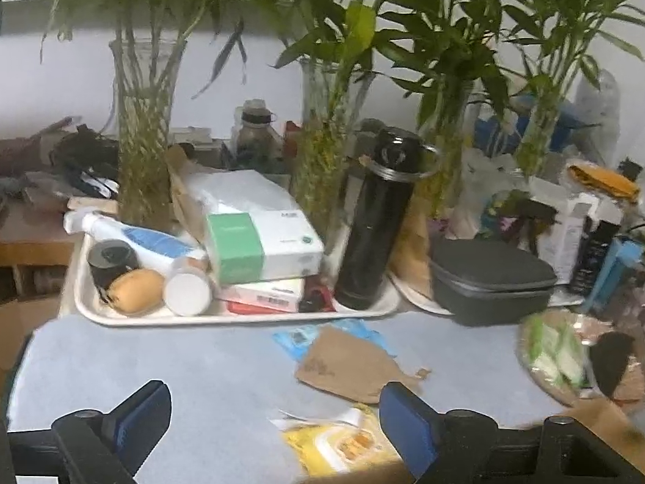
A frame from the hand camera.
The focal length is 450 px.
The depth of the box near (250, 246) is 52.7 centimeters.
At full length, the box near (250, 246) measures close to 13.6 centimeters.
